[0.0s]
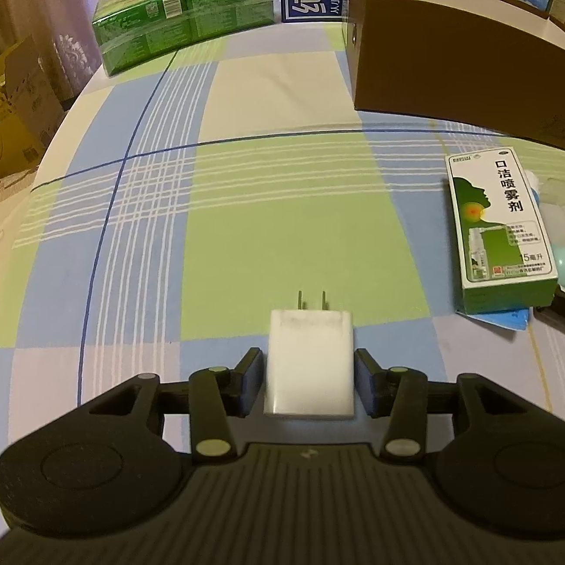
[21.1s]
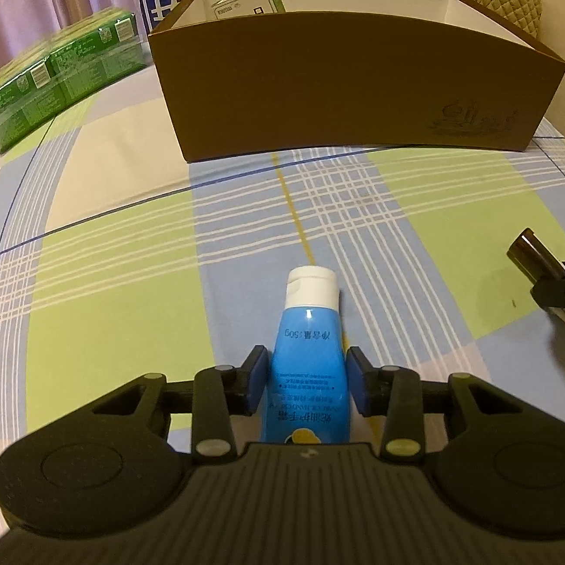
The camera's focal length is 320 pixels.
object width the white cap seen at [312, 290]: 2.6 cm
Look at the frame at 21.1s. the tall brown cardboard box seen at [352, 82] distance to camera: 20.4 cm
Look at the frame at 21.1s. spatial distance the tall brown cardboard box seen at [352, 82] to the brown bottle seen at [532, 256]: 17.8 cm
